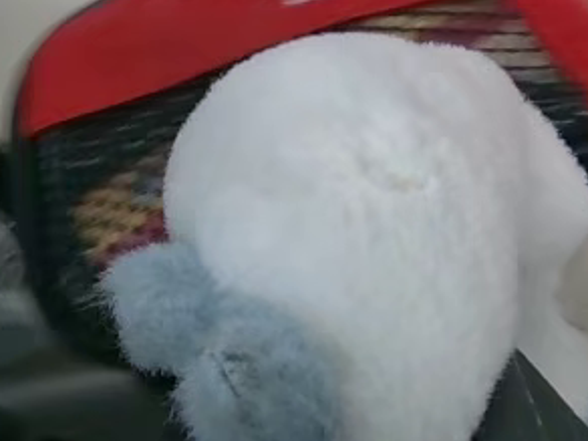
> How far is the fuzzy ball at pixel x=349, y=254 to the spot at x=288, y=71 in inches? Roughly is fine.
1 in
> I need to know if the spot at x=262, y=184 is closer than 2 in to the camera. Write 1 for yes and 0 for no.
0
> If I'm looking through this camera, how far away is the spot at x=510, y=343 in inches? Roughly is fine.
3 in
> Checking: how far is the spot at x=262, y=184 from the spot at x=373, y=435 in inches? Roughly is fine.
1 in
